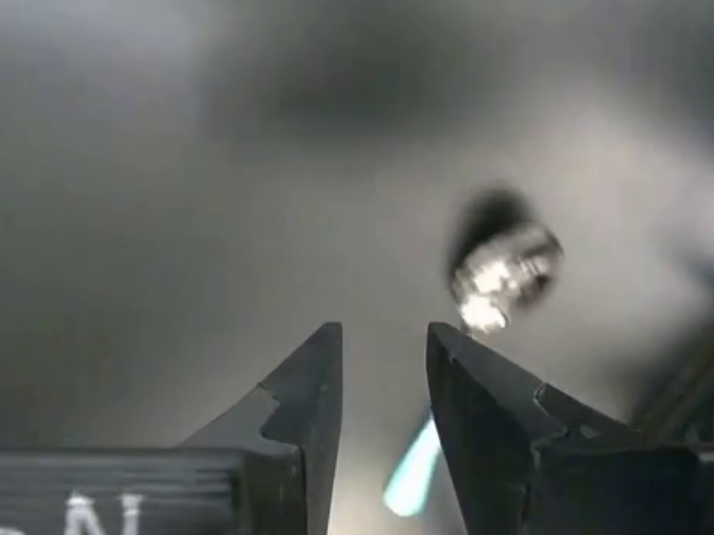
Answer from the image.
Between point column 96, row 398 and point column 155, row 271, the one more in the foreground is point column 155, row 271.
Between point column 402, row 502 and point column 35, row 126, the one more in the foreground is point column 35, row 126.
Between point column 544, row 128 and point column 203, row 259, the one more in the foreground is point column 544, row 128.
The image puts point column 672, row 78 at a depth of 15.6 cm.
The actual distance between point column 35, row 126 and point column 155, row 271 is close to 6.9 cm.
